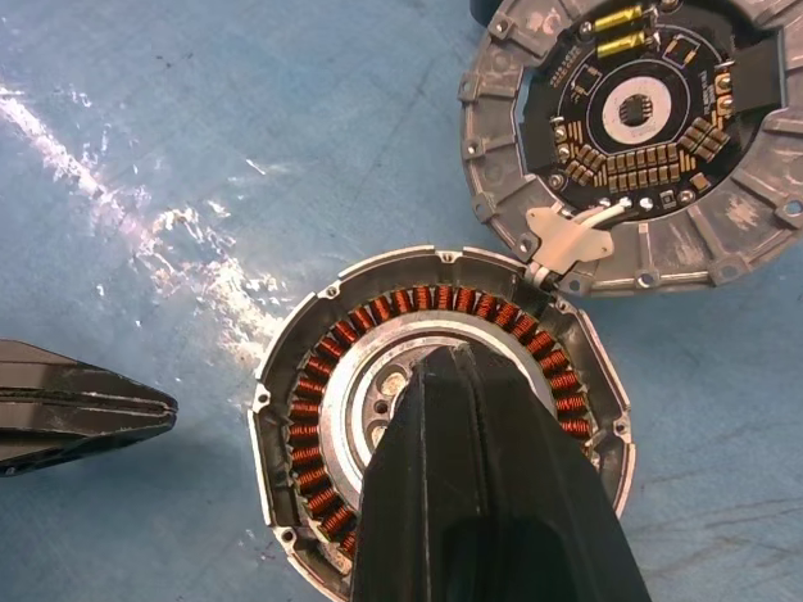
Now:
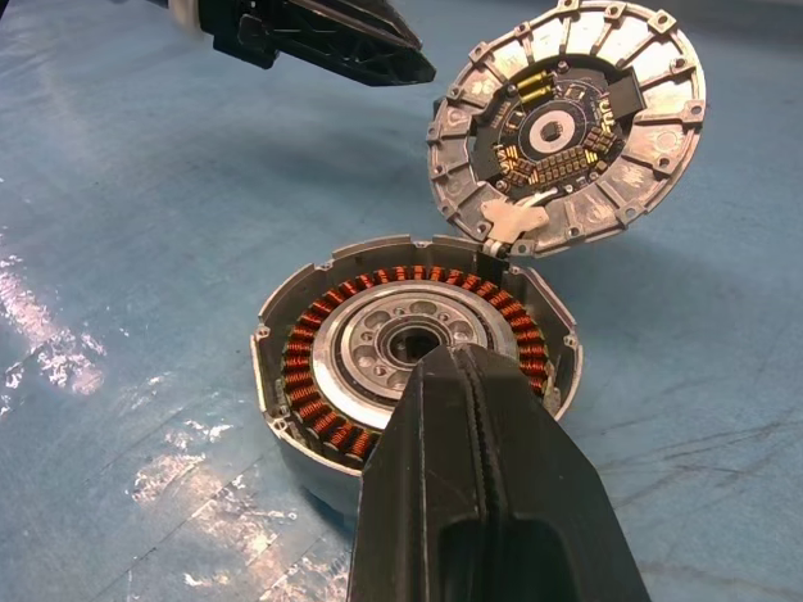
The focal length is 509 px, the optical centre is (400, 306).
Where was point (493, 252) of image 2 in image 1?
[537, 281]
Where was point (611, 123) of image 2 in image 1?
[726, 115]
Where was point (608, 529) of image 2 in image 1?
on the gripper
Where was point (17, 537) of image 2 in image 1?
[52, 574]
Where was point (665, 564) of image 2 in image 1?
out of view
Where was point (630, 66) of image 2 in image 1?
[778, 24]
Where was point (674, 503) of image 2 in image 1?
[705, 582]
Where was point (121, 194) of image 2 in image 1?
[86, 112]
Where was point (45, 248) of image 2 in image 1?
[13, 199]
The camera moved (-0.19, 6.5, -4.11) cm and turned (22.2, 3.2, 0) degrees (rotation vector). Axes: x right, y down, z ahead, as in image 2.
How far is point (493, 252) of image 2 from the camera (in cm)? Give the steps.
Same point in image 1: (537, 281)
Lens distortion: small
Without the rotation = (537, 281) rotated by (-22.2, -3.2, 0) degrees = (514, 484)
Shift in y = 484 - 252 = 232 px
Pixels from centre = 484 - 306 = 178 px
Depth = (focal length * move down - pixels from centre * move ahead) / shift = (509 * 6.5 - 178 * (-4.11)) / 232 = (3308.5 - (-731.58)) / 232 = 4040.08 / 232 = 17.4 cm
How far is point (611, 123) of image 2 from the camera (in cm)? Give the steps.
Same point in image 1: (726, 115)
Lens distortion: small
Without the rotation = (726, 115) rotated by (-22.2, -3.2, 0) degrees = (669, 323)
Shift in y = 323 - 123 = 200 px
Pixels from centre = 323 - 306 = 17 px
Depth = (focal length * move down - pixels from centre * move ahead) / shift = (509 * 6.5 - 17 * (-4.11)) / 200 = (3308.5 - (-69.87)) / 200 = 3378.37 / 200 = 16.9 cm
